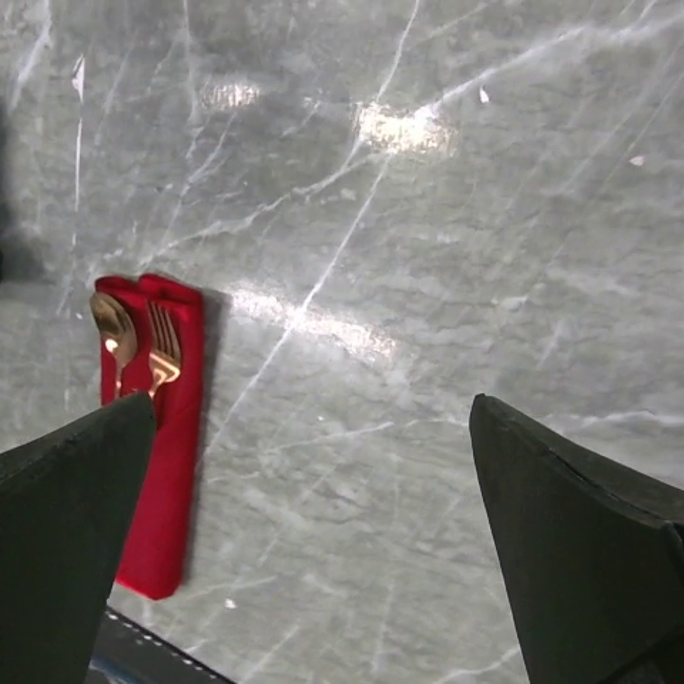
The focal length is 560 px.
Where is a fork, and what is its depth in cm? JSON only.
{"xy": [164, 359], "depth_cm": 37.2}
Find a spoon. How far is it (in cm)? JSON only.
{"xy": [113, 321], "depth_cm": 37.3}
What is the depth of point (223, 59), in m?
0.32
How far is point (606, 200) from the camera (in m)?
0.26
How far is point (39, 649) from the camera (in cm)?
9.3
